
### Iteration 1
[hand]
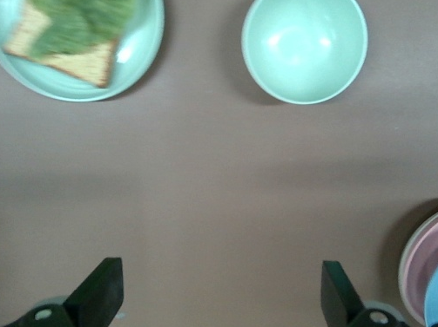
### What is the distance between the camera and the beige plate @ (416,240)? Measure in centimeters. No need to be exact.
It's about 42 cm away.

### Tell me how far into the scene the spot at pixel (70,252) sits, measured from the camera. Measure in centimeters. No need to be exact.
It's about 47 cm away.

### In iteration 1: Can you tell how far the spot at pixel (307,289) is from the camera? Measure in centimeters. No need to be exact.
About 47 cm.

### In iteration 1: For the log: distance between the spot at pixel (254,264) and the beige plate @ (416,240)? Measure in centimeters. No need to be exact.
It's about 22 cm.


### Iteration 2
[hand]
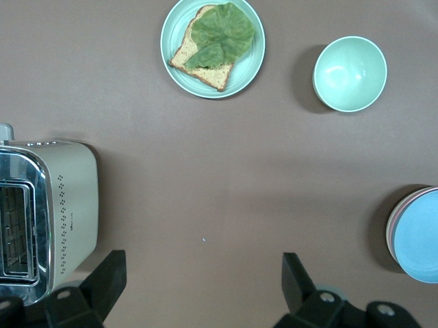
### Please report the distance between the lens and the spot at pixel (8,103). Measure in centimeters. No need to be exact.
Approximately 53 cm.

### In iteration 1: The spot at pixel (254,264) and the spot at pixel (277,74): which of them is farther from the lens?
The more distant is the spot at pixel (254,264).

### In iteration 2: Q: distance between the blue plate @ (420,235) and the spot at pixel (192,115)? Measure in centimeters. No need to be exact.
Close to 55 cm.

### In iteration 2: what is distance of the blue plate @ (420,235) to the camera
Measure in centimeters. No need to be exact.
About 56 cm.

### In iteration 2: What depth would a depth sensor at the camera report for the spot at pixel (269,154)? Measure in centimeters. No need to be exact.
The spot at pixel (269,154) sits about 55 cm away.

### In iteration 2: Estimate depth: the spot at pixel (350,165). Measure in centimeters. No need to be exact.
I'd estimate 56 cm.

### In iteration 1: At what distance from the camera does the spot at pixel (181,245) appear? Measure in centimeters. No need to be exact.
46 cm or so.

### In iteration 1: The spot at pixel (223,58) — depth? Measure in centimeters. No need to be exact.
It's roughly 41 cm from the lens.

